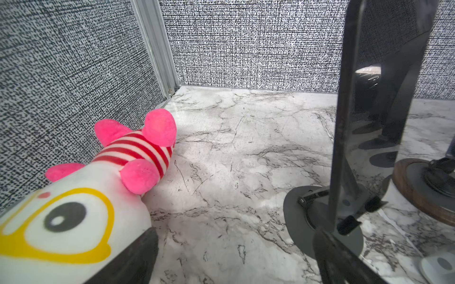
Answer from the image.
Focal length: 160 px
the dark stand at (302, 213) side relative to gripper (left/right): right
the plush toy at (73, 216) sideways correction: left by 115 millimetres
the dark stand at (302, 213) forward separation from the gripper tips along the gripper's axis: 73 millimetres
